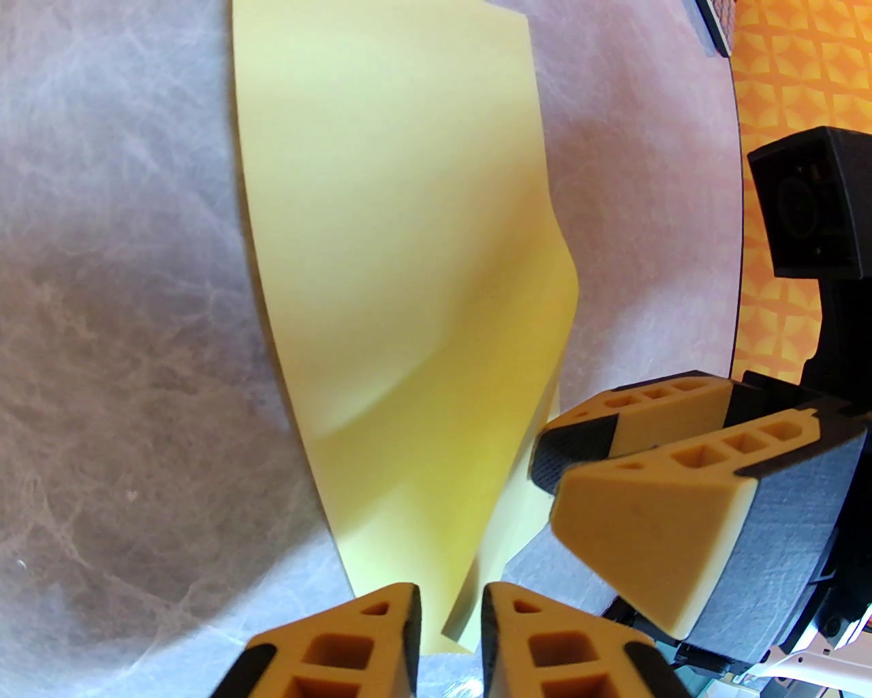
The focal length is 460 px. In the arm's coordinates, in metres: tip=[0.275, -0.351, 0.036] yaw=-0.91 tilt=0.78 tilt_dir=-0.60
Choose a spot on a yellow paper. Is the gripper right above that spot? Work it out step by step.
Yellow paper: pixel (419, 282)
Where the gripper would land: (345, 529)
Gap right in the picture ≈ 0.023 m
Gap up in the picture ≈ 0.059 m
Picture right, in the arm's axes = (cos(yaw), sin(yaw)) = (cos(-0.91), sin(-0.91)) = (0.614, -0.790)
Picture up, in the arm's axes = (-sin(yaw), cos(yaw)) = (0.790, 0.614)
Move = gap right × picture right + gap up × picture up = 0.023 × (0.614, -0.790) + 0.059 × (0.790, 0.614) = (0.061, 0.018) m
Goal = tip + move = (0.275, -0.351) + (0.061, 0.018) = (0.336, -0.333) m
Distance to move = √(0.061² + 0.018²) = 0.064 m
Lined up (within 0.02 m)? 0.064 ≥ 0.02, so no
